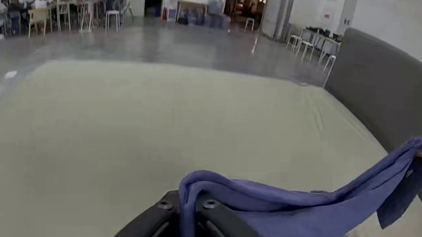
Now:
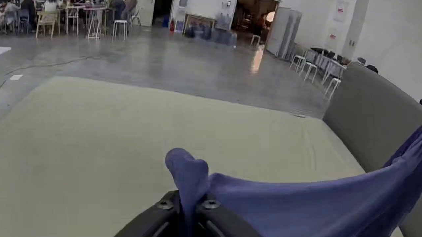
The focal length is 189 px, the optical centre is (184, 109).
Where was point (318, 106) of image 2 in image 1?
[317, 82]
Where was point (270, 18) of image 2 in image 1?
[263, 1]
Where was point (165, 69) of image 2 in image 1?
[161, 54]
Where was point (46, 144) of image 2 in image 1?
[41, 121]
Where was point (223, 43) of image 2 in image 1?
[217, 28]
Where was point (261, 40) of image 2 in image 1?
[256, 23]
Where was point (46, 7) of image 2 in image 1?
[36, 5]
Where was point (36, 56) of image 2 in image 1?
[30, 53]
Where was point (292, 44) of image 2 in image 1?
[286, 25]
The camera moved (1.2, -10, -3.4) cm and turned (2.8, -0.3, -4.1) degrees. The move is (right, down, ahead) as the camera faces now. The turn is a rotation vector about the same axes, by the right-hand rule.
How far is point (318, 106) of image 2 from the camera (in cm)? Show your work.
In image 1: (317, 82)
Lens distortion: too large to triangulate
Depth: about 298.0 cm
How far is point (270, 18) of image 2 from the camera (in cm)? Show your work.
In image 1: (263, 1)
Lens distortion: too large to triangulate
Depth: about 639.3 cm
